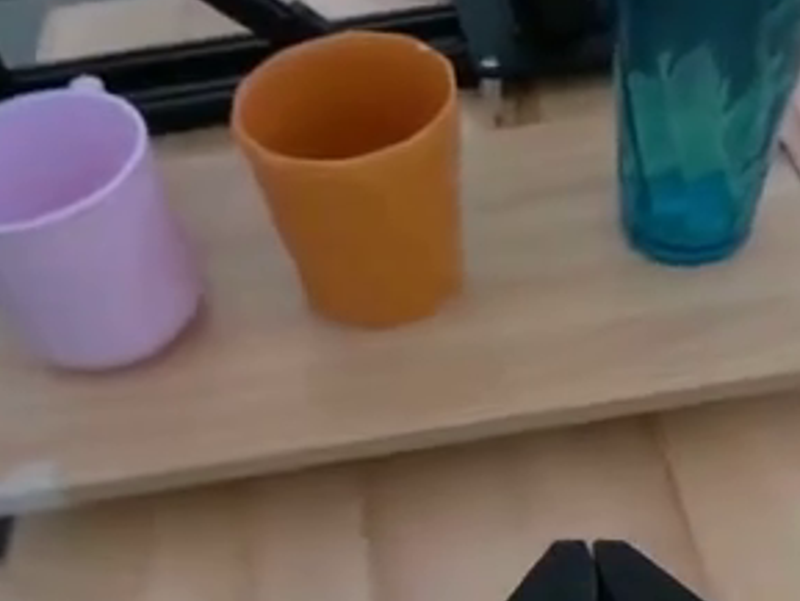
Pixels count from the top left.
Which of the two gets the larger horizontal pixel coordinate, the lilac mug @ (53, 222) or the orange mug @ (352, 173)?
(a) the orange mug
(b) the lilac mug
(a)
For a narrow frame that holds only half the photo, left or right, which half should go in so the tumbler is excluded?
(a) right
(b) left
(b)
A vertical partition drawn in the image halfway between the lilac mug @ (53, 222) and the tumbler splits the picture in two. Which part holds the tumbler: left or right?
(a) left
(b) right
(b)
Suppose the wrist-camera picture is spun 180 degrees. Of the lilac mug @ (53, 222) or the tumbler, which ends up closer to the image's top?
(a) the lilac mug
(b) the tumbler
(a)
